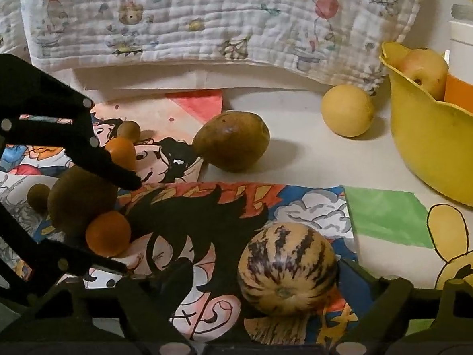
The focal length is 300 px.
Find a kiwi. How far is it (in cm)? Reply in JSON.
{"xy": [79, 201], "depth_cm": 18.4}
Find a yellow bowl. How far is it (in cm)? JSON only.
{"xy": [465, 163], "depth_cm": 18.8}
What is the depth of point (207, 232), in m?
0.213
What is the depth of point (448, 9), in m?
0.250
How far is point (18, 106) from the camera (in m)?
0.123
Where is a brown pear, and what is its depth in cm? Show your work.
Location: (231, 141)
Edges: (211, 164), (256, 114)
Size in the image = √((256 - 211)² + (164 - 114)²) = 67 px
True size ≈ 5.9 cm
Depth = focal length × true size / size in the image = 300 × 5.9 / 67 = 26.4 cm
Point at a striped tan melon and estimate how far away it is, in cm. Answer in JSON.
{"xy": [288, 270], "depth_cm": 13.9}
